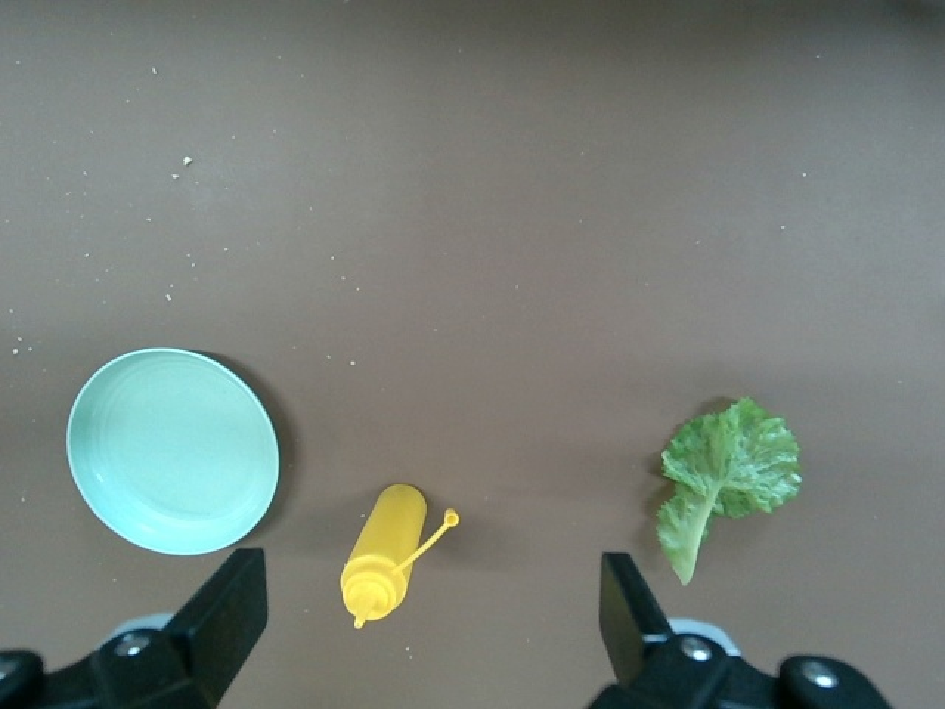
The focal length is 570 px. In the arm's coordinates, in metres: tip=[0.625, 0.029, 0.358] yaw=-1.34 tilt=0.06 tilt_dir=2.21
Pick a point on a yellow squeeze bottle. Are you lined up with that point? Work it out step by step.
Yellow squeeze bottle: pixel (375, 576)
Going straight down, the gripper lands at: (480, 368)
Gap right in the picture ≈ -0.070 m
Gap up in the picture ≈ -0.124 m
Picture right, in the arm's axes = (cos(yaw), sin(yaw)) = (cos(-1.34), sin(-1.34)) = (0.229, -0.973)
Picture up, in the arm's axes = (-sin(yaw), cos(yaw)) = (0.973, 0.229)
Move = gap right × picture right + gap up × picture up = -0.070 × (0.229, -0.973) + (-0.124) × (0.973, 0.229) = (-0.137, 0.040) m
Target = tip + move = (0.625, 0.029) + (-0.137, 0.040) = (0.488, 0.069) m
Length of the move = √((-0.137)² + 0.040²) = 0.143 m
Lined up (within 0.02 m)? 0.143 ≥ 0.02, so no
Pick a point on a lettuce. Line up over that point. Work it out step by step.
Lettuce: pixel (730, 461)
Going straight down, the gripper lands at: (480, 368)
Gap right in the picture ≈ 0.221 m
Gap up in the picture ≈ -0.083 m
Picture right, in the arm's axes = (cos(yaw), sin(yaw)) = (cos(-1.34), sin(-1.34)) = (0.229, -0.973)
Picture up, in the arm's axes = (-sin(yaw), cos(yaw)) = (0.973, 0.229)
Move = gap right × picture right + gap up × picture up = 0.221 × (0.229, -0.973) + (-0.083) × (0.973, 0.229) = (-0.030, -0.234) m
Target = tip + move = (0.625, 0.029) + (-0.030, -0.234) = (0.595, -0.205) m
Length of the move = √((-0.030)² + (-0.234)²) = 0.236 m
Lined up to begin with (within 0.02 m)? 0.236 ≥ 0.02, so no
